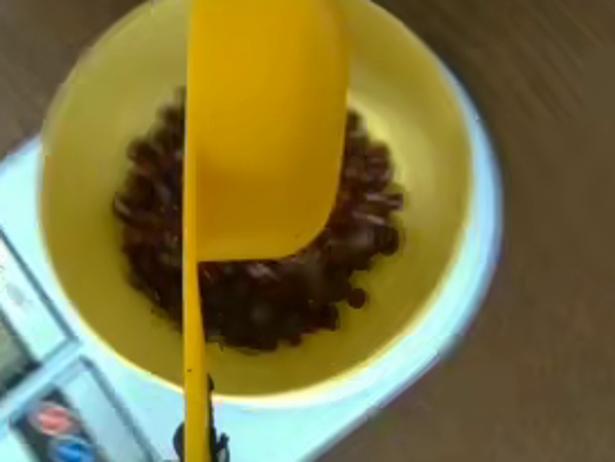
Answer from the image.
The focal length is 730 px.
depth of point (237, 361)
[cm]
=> Point (237, 361) sits about 21.7 cm away.
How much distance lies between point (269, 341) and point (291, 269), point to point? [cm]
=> It comes to 2.4 cm.
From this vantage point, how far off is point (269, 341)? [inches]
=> It's about 9.0 in away.
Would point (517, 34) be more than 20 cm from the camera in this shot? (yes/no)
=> yes
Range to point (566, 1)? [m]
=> Maybe 0.295 m.
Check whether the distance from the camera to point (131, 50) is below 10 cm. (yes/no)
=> no
